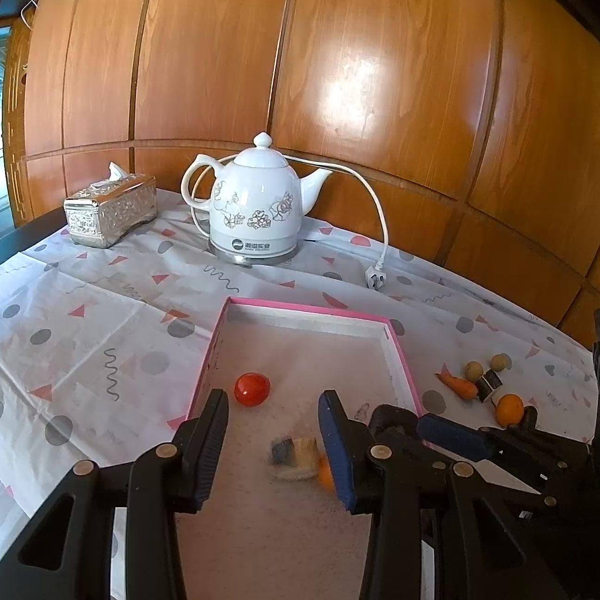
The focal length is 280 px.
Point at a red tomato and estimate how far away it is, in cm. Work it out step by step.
Position in the image: (252, 388)
Edge pixels: (234, 389), (269, 389)
Apparent span = 269 - 234 = 35 px
Real span ≈ 2.9 cm
Depth = focal length · real span / apparent span = 280 · 2.9 / 35 = 23.2 cm
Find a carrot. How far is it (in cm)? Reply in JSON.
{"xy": [465, 388], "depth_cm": 25.8}
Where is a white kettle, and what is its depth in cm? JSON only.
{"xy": [260, 201], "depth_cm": 36.4}
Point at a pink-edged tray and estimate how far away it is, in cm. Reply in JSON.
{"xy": [265, 536], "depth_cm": 14.8}
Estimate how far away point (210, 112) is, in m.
0.460
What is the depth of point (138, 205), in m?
0.469
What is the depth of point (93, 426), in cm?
19.1
